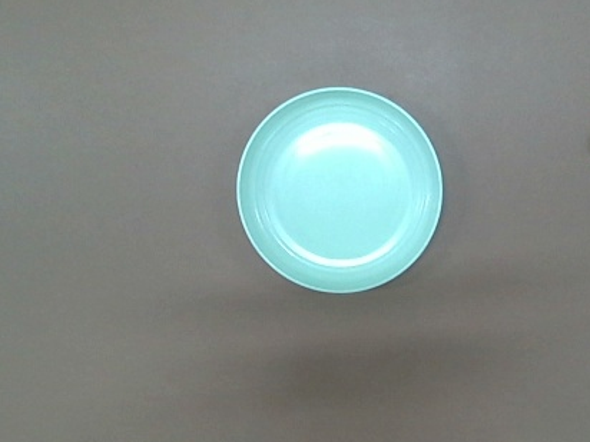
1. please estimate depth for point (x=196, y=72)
56.6 cm
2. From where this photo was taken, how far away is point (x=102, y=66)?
57.6 cm
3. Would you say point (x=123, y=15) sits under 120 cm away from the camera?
yes
